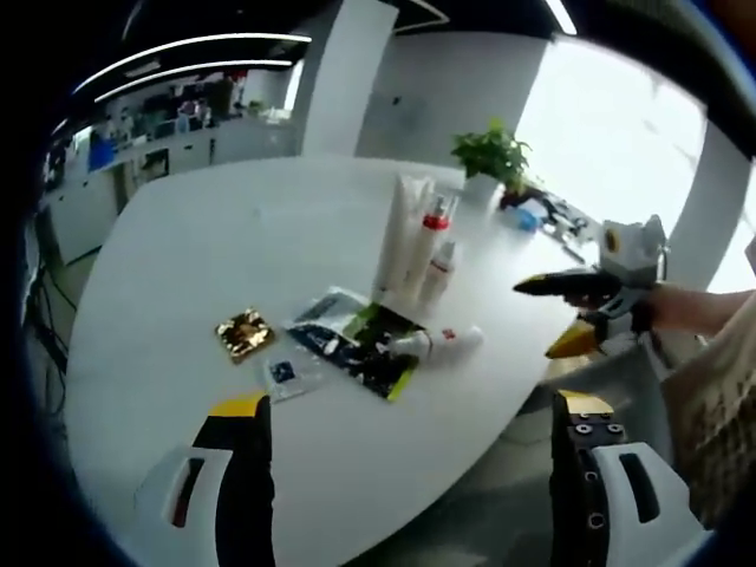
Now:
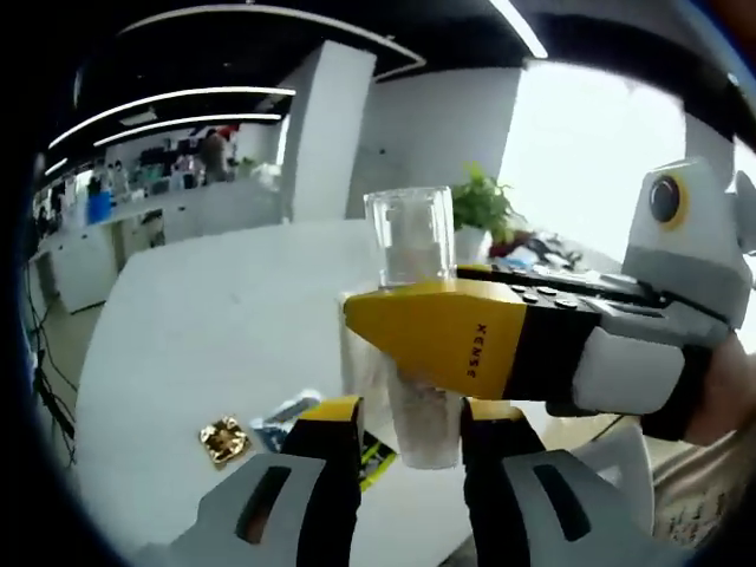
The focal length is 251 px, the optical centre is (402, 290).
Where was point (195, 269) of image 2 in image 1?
[211, 191]
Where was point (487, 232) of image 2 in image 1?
[501, 182]
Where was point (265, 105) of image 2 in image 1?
[276, 51]
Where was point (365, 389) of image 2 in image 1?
[397, 284]
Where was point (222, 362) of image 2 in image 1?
[244, 263]
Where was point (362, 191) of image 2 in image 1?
[371, 136]
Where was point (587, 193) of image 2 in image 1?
[599, 168]
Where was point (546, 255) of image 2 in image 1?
[554, 215]
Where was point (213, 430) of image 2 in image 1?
[232, 324]
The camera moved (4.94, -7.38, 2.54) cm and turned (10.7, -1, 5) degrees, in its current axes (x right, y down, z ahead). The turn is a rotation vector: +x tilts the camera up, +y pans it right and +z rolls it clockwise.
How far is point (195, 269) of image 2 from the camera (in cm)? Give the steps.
Same point in image 1: (211, 191)
Lens distortion: too large to triangulate
Depth by eye ≈ 54.5 cm
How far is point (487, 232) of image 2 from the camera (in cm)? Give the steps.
Same point in image 1: (501, 182)
Lens distortion: too large to triangulate
Depth by eye ≈ 95.8 cm
